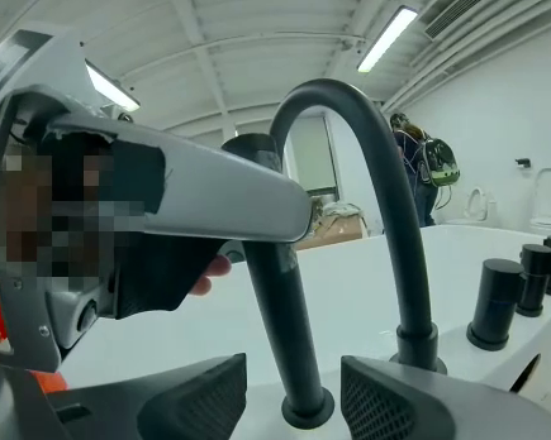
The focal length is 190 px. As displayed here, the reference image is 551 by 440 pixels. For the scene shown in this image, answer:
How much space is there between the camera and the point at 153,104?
2.978 meters

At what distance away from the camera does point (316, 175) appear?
156.28 inches

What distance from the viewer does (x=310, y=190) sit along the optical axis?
397.8cm

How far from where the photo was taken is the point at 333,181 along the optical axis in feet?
13.034

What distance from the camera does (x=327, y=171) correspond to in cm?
395.8

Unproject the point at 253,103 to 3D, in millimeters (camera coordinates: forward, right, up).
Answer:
(3487, -421, 2228)

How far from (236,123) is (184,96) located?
107.4 cm

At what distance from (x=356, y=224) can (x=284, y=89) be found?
118.07 inches

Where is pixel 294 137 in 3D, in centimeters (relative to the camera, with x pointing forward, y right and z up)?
(391.6, 37.2, 172.1)

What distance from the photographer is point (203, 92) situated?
313.0cm

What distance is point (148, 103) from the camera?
9.495 ft

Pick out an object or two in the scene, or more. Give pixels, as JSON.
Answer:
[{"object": "holder", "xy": [308, 411]}]

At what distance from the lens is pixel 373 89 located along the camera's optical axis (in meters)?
3.371

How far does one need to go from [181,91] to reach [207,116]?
29.89 inches

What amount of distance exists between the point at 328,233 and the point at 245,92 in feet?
10.105
